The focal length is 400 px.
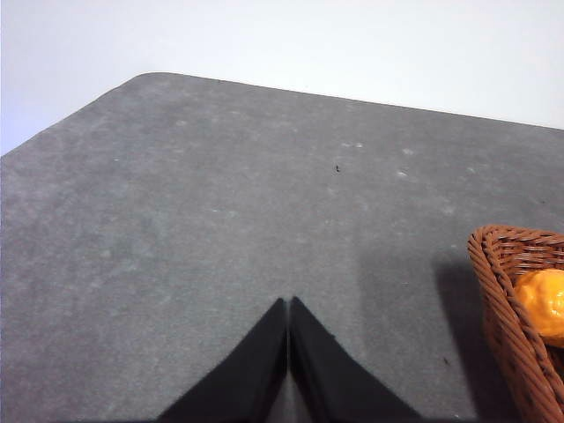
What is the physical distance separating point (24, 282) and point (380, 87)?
0.616m

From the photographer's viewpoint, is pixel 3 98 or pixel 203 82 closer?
pixel 203 82

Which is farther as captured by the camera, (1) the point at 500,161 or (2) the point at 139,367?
(1) the point at 500,161

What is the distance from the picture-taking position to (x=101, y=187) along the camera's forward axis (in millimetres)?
386

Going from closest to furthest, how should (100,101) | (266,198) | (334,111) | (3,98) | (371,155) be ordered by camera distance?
(266,198)
(371,155)
(100,101)
(334,111)
(3,98)

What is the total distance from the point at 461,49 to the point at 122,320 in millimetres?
661

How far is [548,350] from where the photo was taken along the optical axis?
0.259 m

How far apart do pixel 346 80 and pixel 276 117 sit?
0.186 m

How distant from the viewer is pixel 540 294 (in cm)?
24.5

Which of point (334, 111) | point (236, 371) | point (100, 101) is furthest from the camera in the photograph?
point (334, 111)

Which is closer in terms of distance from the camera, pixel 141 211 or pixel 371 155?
pixel 141 211

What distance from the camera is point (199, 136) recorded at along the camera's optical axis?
51.2cm

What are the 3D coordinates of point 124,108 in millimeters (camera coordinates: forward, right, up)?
(560, -235, 142)

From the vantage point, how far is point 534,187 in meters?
0.504

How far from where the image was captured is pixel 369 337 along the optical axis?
274 mm

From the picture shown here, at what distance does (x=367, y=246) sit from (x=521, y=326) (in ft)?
0.540

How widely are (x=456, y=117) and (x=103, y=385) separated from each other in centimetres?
67.9

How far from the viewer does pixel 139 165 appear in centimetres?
43.0

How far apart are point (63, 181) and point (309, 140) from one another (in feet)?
0.975

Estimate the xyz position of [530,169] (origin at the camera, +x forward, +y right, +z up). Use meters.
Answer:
(0.549, 0.323, 0.056)

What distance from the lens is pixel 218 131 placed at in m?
0.534

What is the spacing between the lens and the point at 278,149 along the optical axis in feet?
1.674

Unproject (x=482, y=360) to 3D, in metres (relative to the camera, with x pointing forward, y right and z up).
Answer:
(0.268, 0.126, -0.100)
